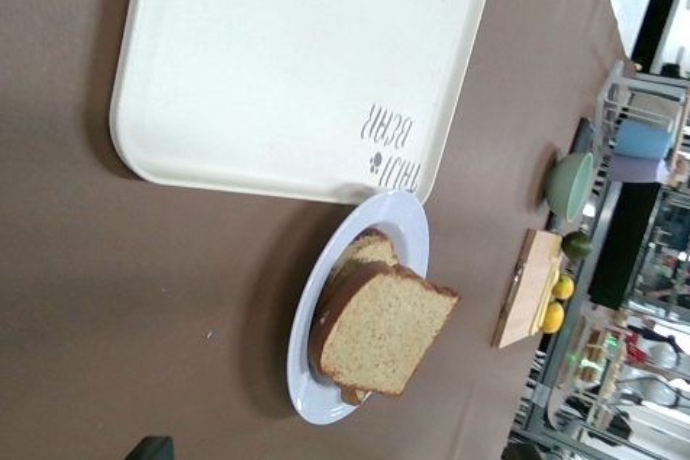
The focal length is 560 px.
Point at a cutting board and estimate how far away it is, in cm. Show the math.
Location: (537, 269)
Edge pixels: (512, 342), (549, 232)
Size in the image = sqrt((549 - 512)^2 + (342 - 232)^2) = 116 px
Physical size ≈ 23.8 cm
Depth = focal length * physical size / size in the image = 560 * 23.8 / 116 = 114.9 cm
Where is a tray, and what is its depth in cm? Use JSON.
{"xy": [299, 39], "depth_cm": 36.5}
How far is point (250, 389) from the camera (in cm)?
44.2
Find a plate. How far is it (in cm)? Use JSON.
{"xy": [395, 214], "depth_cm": 49.6}
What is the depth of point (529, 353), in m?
1.437
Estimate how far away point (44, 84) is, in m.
0.242
